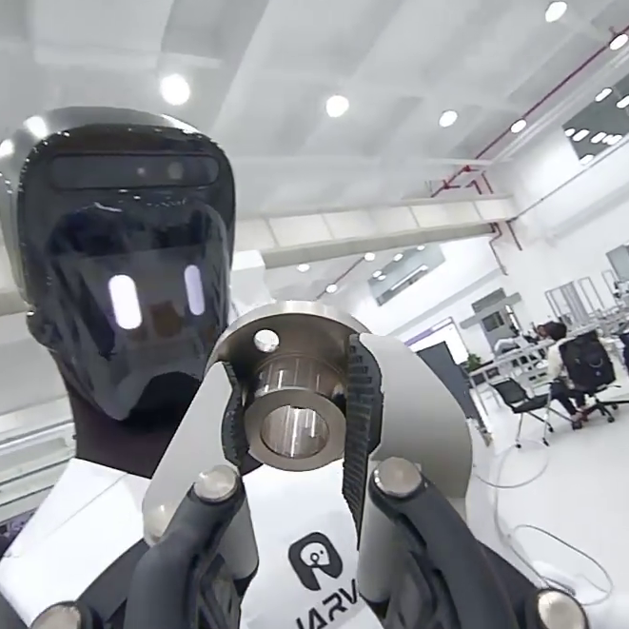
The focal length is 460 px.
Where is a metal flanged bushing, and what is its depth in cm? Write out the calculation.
Pixel: (288, 350)
Endpoints: (266, 464), (297, 302)
Span in the image = sqrt((297 - 266)^2 + (464 - 302)^2) = 165 px
Physical span: about 5.0 cm
Depth = focal length * physical span / span in the image = 460 * 5.0 / 165 = 13.9 cm
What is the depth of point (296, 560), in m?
0.272
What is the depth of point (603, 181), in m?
5.110
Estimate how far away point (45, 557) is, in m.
0.282
